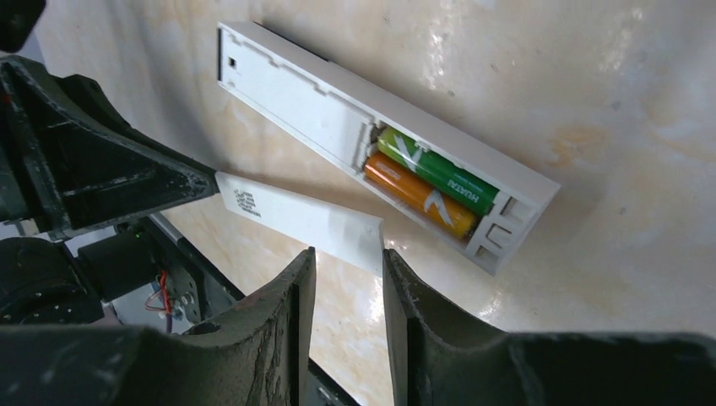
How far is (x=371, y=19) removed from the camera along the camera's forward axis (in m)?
0.135

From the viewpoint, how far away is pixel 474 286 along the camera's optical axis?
5.83 inches

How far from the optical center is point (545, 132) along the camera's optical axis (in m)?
0.110

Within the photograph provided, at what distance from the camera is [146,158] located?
0.705 ft

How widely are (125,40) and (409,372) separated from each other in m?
0.325

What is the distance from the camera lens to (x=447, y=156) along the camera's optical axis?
4.37 inches

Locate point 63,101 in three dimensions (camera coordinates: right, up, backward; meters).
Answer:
(-0.165, 0.058, -0.202)

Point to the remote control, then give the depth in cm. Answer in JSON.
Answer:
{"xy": [287, 92], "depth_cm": 14.4}

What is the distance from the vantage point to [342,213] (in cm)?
17.3

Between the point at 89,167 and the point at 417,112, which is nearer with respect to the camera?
the point at 417,112

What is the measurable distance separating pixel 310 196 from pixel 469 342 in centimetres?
14.4

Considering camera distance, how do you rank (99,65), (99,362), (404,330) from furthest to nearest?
(99,65) → (404,330) → (99,362)

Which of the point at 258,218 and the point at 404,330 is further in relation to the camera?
the point at 258,218

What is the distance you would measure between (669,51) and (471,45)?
50mm

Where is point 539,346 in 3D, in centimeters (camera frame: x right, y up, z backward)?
(1.7, -1.3, -3.3)

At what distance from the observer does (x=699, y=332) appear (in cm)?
10.2

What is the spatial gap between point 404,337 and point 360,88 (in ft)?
0.297

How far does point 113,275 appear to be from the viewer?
0.354 metres
